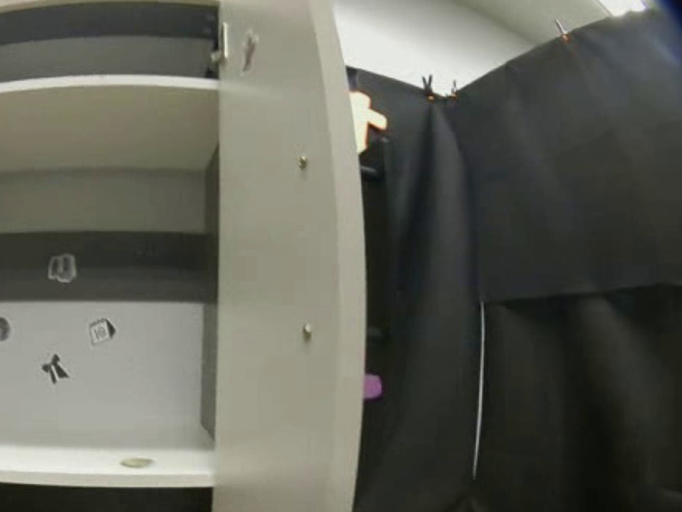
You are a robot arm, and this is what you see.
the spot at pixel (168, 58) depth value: 0.631 meters
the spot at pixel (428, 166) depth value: 1.229 meters
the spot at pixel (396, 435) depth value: 1.008 meters
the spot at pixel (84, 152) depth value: 0.618 meters
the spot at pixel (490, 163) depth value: 1.180 meters
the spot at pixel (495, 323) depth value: 1.119 meters
